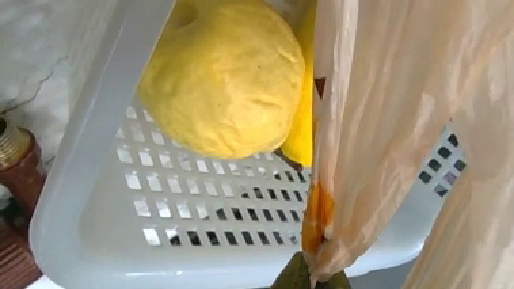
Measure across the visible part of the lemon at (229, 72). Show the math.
Physical span ≈ 6.8 cm
Edges: (195, 149), (261, 1)
Apparent span = sqrt((261 - 195)^2 + (149 - 1)^2) = 162 px
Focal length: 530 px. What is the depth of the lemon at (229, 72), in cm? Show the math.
Depth = focal length * physical span / apparent span = 530 * 6.8 / 162 = 22.2 cm
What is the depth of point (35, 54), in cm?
22.8
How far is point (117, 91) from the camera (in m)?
0.142
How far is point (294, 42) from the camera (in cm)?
23.5
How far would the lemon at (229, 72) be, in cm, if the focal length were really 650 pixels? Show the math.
Depth = focal length * physical span / apparent span = 650 * 6.8 / 162 = 27.3 cm
